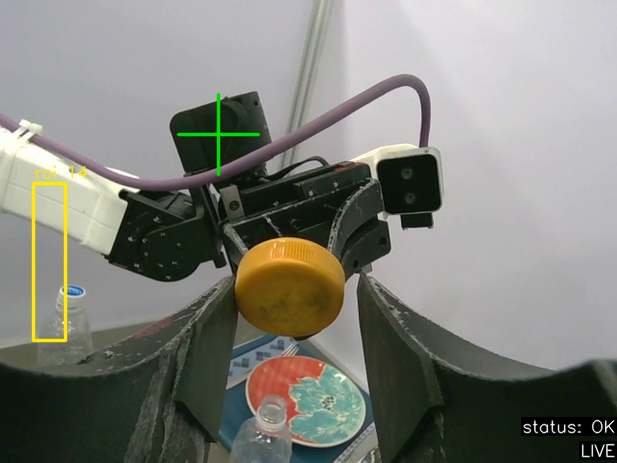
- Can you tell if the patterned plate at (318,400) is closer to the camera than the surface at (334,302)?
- No
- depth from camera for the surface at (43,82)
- Approximately 60.7 cm.
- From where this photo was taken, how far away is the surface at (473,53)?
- It's 62.8 cm away.
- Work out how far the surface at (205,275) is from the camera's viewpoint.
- 95.1 cm from the camera.
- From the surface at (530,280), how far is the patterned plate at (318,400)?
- roughly 41.5 cm
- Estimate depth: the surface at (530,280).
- About 57.4 cm.
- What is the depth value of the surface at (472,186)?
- 63.8 cm, roughly.
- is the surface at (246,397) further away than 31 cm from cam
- Yes
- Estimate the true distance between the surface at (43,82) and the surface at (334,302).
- approx 70.2 cm
